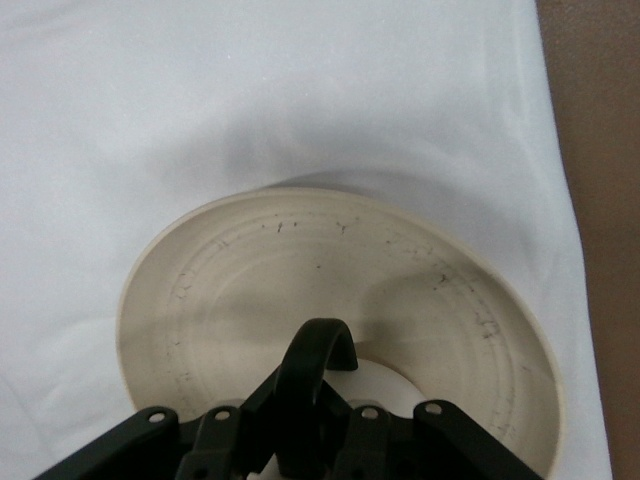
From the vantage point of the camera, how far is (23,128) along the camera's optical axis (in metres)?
0.219

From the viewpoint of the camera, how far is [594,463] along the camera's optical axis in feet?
0.665

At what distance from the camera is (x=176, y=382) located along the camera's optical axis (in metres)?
0.245

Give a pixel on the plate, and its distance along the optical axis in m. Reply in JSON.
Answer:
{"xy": [301, 262], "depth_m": 0.200}

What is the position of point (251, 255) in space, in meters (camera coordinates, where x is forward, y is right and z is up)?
(0.205, -0.038, -0.007)

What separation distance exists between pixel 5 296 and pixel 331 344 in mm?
265

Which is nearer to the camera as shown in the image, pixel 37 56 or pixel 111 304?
pixel 37 56

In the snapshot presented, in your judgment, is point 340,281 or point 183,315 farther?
point 183,315

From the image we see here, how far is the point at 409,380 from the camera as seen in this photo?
0.684 feet

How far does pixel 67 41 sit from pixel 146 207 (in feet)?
0.296

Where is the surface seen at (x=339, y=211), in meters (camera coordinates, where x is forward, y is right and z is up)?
(0.185, 0.008, 0.014)

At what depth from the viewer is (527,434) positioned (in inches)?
7.46

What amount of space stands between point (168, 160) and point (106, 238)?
0.233 ft

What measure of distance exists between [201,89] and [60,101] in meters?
0.086

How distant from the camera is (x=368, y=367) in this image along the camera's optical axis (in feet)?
0.647

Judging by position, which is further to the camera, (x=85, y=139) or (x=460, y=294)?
(x=85, y=139)

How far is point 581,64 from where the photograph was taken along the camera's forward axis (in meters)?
0.147

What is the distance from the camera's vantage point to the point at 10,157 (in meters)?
0.229
